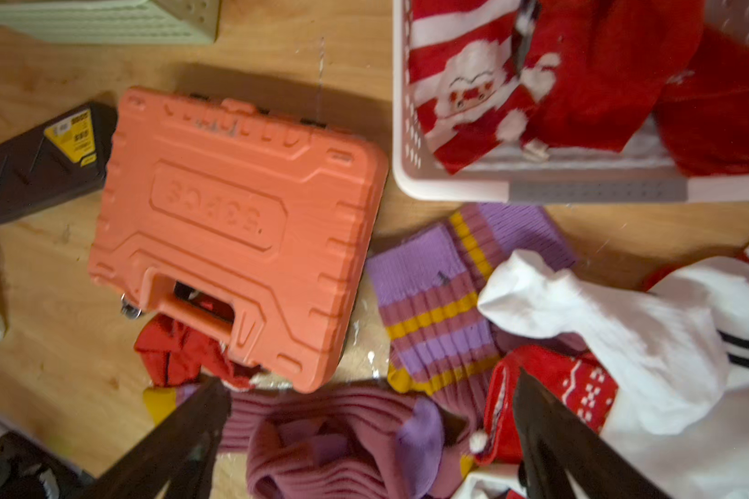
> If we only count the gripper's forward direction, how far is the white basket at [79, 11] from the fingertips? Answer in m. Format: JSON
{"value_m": 0.270}
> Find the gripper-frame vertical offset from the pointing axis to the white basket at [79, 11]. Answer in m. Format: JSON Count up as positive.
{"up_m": 0.120}
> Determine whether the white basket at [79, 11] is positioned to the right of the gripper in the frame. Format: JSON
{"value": false}
